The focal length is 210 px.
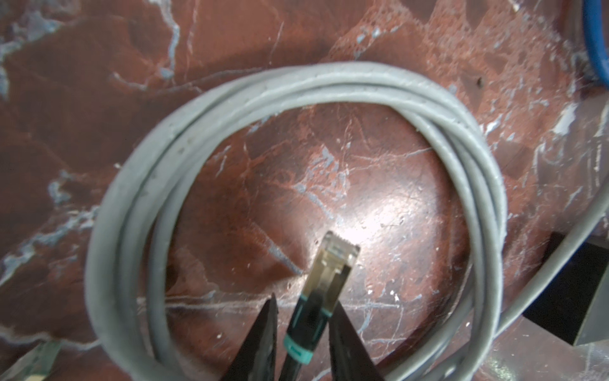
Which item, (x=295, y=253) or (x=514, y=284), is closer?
(x=295, y=253)

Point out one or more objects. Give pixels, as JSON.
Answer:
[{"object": "plug", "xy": [330, 264]}, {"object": "coiled grey cable", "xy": [297, 83]}]

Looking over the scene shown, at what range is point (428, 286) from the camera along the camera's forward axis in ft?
0.447

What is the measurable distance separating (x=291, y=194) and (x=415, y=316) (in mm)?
114

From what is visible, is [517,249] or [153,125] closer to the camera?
[153,125]

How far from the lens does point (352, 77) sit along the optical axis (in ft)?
0.257

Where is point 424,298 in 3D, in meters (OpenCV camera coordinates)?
(0.078, 0.065, 0.137)

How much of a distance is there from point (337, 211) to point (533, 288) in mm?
139

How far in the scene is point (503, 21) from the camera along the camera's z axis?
0.111m

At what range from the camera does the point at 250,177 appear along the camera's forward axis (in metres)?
0.094

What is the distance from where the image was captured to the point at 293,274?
0.359ft

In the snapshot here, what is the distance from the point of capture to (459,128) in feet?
0.312

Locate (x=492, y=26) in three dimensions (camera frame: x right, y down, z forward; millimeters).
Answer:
(97, -79, 110)

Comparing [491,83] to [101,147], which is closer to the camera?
[101,147]

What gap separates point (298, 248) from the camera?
0.351ft

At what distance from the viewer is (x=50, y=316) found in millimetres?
85

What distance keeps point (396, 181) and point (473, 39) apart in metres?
0.077

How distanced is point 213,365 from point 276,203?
8.4 cm
